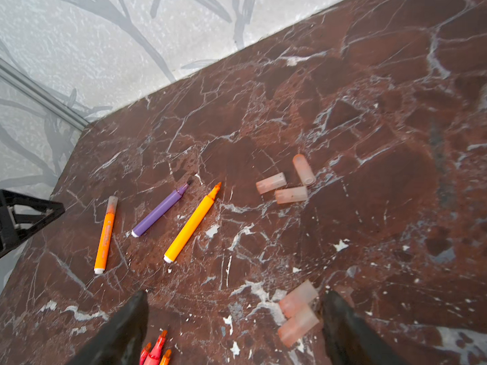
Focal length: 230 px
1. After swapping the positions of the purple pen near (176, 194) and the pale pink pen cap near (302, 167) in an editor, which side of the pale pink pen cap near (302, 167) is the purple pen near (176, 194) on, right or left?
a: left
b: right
b
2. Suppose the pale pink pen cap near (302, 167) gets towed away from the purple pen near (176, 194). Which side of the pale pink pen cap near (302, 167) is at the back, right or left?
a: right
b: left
b
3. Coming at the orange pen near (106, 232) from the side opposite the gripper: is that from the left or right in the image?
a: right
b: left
b
